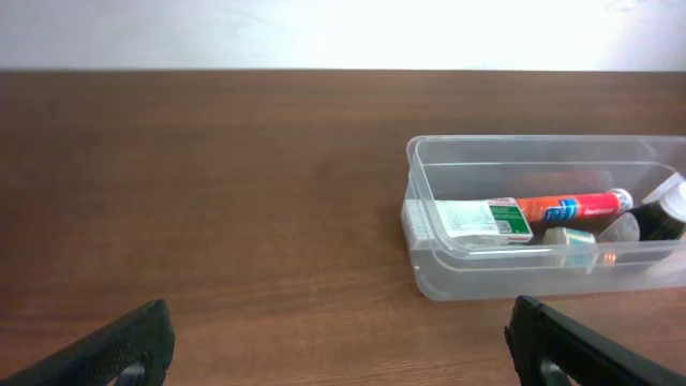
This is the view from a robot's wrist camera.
Q1. Do I correct left or right to get aligned with the white cap at column 668, row 202? Tell me briefly.
A1. Looks like right.

Q2. How far forward of the tool tip is the white cap at column 668, row 202, along the tool axis? Report lengths in millimetres. Tell me briefly.
A2. 191mm in the pointing direction.

Q3. Tell the distance of the fingers tips to the container at column 465, row 166. Report lengths in millimetres. Tell me briefly.
A3. 301mm, roughly.

